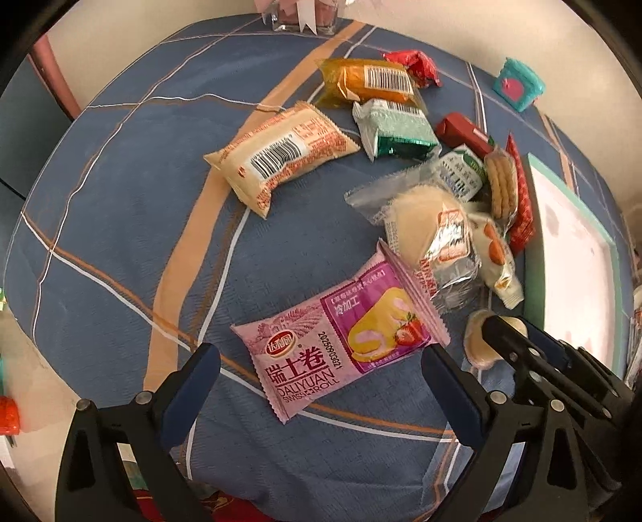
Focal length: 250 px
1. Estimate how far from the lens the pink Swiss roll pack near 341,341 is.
~0.111m
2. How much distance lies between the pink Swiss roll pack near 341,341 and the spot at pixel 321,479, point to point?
~0.107m
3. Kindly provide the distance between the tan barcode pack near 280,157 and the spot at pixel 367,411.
~0.171m
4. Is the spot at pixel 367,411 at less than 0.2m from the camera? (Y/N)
Y
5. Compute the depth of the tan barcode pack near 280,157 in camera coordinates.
~0.141m
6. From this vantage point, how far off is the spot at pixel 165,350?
~0.138m
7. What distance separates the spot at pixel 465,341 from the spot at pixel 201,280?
~0.191m
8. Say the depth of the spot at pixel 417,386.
~0.145m
